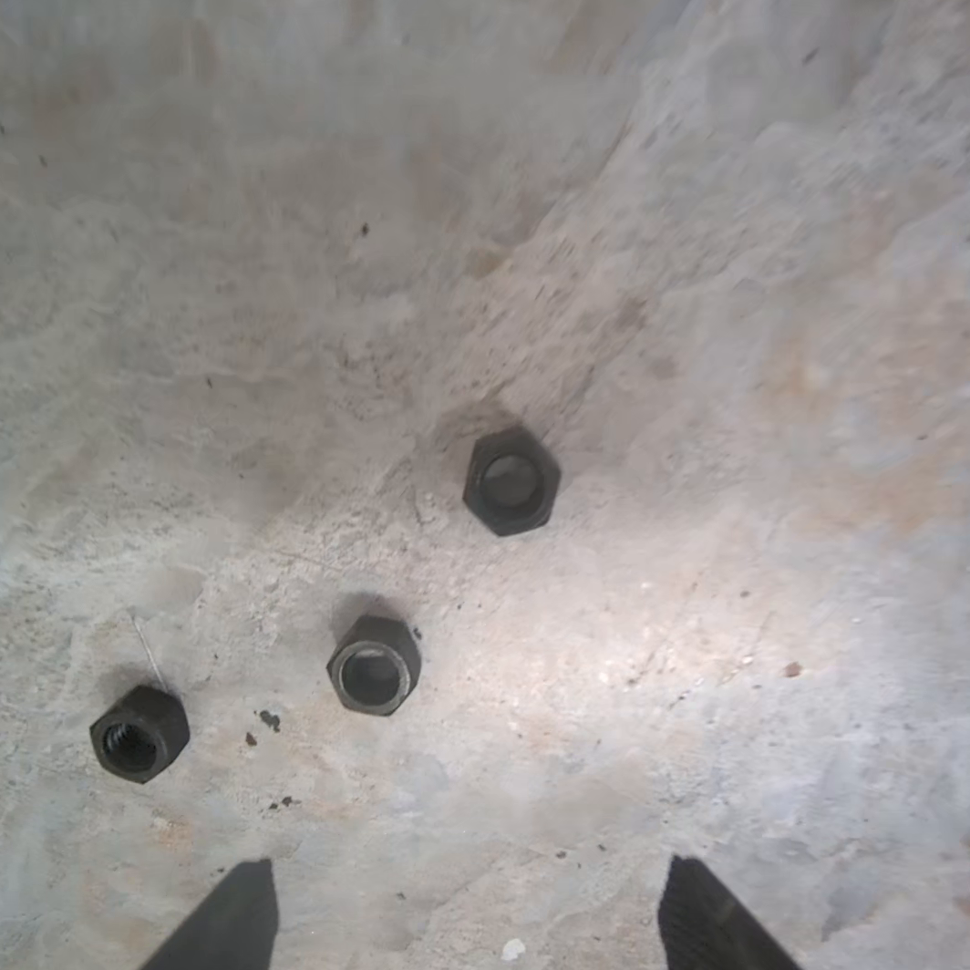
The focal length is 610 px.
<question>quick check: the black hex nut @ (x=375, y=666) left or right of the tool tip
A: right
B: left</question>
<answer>B</answer>
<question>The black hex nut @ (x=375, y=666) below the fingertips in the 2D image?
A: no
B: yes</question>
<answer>A</answer>
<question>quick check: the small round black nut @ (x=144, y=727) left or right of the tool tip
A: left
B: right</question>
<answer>A</answer>
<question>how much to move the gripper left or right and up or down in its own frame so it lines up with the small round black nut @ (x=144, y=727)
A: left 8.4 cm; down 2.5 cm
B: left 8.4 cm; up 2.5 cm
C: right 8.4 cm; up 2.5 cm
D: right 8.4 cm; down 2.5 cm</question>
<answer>A</answer>
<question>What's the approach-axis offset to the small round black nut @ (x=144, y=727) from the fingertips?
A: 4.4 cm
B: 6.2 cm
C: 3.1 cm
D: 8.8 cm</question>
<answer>B</answer>
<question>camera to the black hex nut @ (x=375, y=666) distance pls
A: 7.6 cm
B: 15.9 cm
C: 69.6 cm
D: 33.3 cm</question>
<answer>B</answer>
